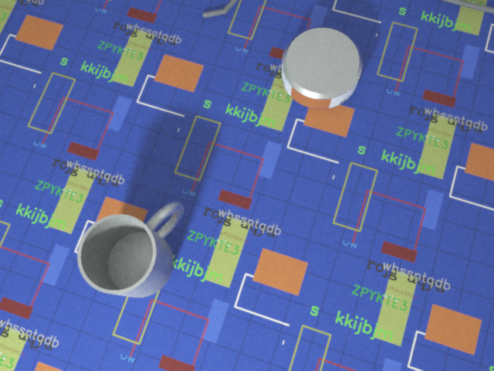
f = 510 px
Checking: how far is the mug located at (129, 253) from my camera right now (m)? Roughly 0.523 m
Camera-to-can located at (321, 67) range (m)? Roughly 0.533 m
Depth of the spot at (68, 248) from the viewer (m)? Roughly 0.531 m
The spot at (158, 280) or the spot at (389, 72): which one is nearer the camera? The spot at (158, 280)
What distance is the spot at (347, 98) from the camera at (m)? Roughly 0.554 m
How far away does the spot at (230, 62) sit from the point where this was shot (m)? Roughly 0.577 m
